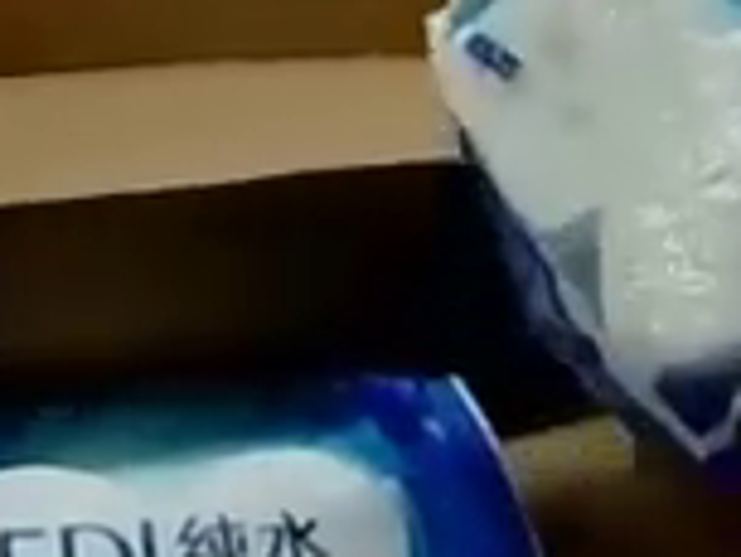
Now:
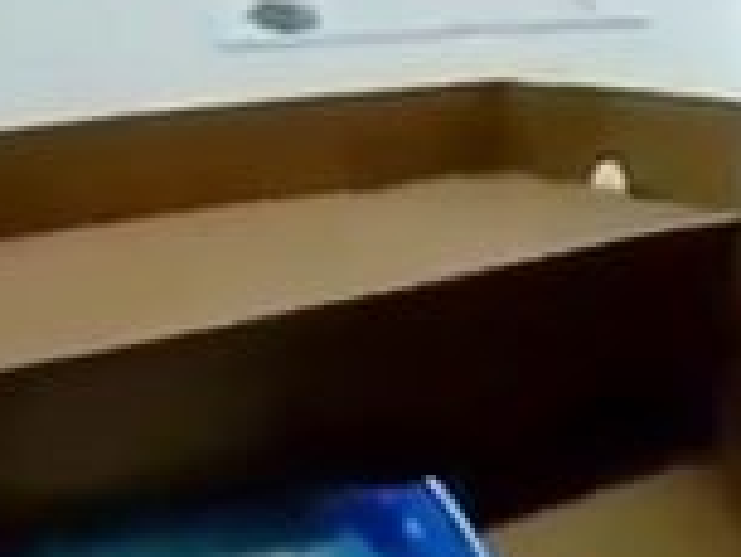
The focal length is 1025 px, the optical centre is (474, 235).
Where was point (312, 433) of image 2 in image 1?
[332, 311]
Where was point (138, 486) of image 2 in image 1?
[132, 353]
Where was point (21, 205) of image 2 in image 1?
[43, 41]
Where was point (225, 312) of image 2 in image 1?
[248, 165]
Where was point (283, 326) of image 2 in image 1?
[312, 188]
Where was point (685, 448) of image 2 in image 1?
hidden
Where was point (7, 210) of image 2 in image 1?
[27, 45]
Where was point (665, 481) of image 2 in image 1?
hidden
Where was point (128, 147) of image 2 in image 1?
out of view
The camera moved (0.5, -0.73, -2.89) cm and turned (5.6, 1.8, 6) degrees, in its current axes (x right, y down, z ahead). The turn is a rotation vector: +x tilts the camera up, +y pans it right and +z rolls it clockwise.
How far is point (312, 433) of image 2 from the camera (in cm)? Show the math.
In image 1: (332, 311)
Lens distortion: small
Corrected for the turn = (332, 311) rotated by (-5.6, -1.8, -6) degrees = (311, 430)
Disparity in y = 430 - 433 = -3 px, too small to triangulate
Estimated depth ~ 27.4 cm
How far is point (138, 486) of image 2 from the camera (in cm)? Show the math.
In image 1: (132, 353)
Lens distortion: too large to triangulate
Estimated depth ~ 25.1 cm
